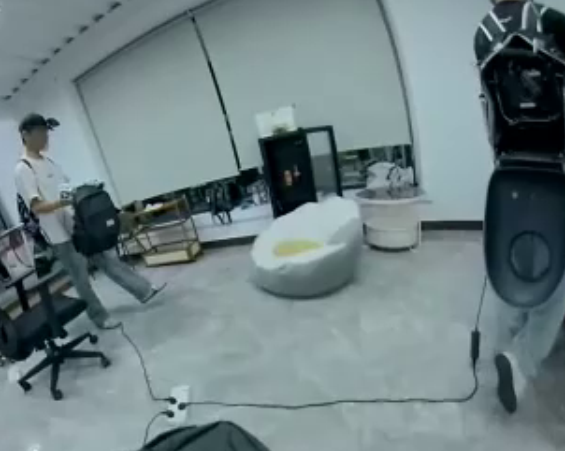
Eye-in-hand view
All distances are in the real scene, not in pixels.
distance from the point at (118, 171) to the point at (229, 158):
1.44m.
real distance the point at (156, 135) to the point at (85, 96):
1.13m.
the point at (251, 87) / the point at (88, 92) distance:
1.98m.
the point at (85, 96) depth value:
3.03m.
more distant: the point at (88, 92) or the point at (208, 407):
The point at (88, 92).
